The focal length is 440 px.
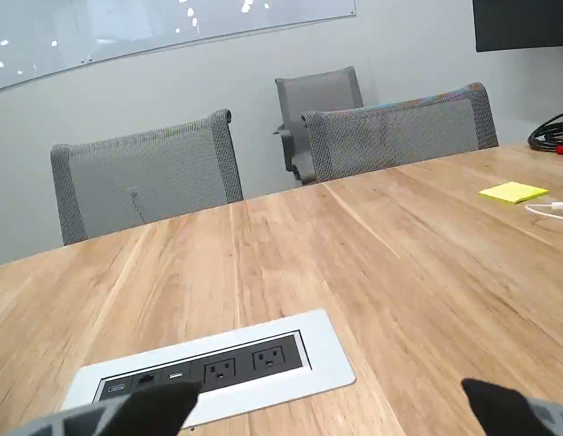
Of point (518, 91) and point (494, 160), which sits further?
point (518, 91)

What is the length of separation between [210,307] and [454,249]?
0.294m

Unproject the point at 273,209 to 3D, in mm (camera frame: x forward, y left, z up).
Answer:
(803, 16, 19)

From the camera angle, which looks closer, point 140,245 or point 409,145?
point 140,245

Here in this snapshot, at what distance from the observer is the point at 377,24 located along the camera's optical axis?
2.189m

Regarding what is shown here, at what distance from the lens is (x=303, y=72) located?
100.08 inches

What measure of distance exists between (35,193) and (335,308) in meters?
2.533

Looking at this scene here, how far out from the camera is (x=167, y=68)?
7.991 feet

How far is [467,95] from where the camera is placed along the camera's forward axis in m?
0.995

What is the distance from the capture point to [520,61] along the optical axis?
3.777 ft

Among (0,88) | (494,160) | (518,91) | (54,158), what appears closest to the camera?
(494,160)

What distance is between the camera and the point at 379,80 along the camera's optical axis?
2.355m

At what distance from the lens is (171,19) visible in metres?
2.377

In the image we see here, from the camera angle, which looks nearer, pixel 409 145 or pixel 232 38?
pixel 409 145

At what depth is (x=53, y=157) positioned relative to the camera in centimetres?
105.1

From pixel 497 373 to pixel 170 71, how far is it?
2465 millimetres

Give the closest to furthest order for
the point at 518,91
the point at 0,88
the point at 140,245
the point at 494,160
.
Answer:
1. the point at 140,245
2. the point at 494,160
3. the point at 518,91
4. the point at 0,88

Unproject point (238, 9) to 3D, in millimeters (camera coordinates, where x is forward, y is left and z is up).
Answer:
(2415, 238, 1137)

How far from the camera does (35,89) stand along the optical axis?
7.701 feet

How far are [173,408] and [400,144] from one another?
3.111 feet

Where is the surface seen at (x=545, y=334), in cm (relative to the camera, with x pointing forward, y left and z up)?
(31.2, -21.2, -9.1)

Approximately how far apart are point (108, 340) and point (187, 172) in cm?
60.7

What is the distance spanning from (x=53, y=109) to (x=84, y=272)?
206.4 centimetres
